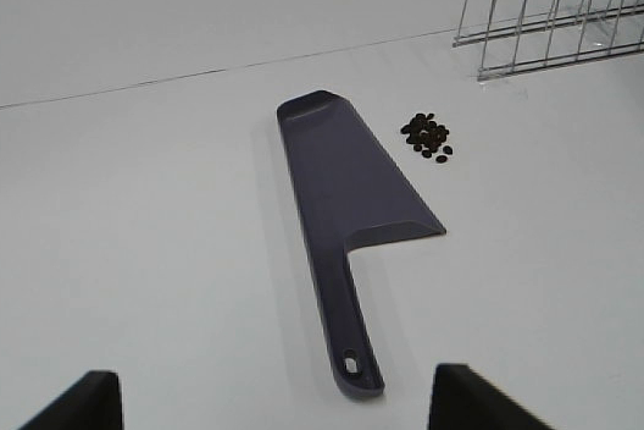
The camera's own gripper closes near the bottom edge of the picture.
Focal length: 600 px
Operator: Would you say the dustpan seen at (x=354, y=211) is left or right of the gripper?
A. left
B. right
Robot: B
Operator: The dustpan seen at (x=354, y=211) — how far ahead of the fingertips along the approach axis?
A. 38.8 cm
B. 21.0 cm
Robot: A
